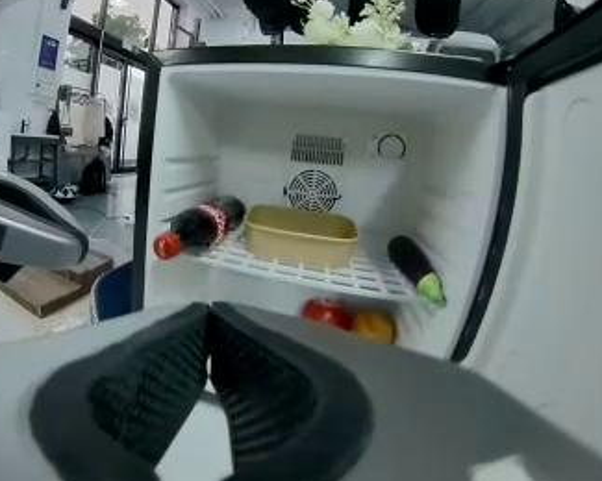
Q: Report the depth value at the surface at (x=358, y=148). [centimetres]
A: 46.6 centimetres
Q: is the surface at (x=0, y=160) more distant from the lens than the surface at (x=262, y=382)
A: Yep
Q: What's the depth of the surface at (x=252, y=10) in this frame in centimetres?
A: 72.4 centimetres
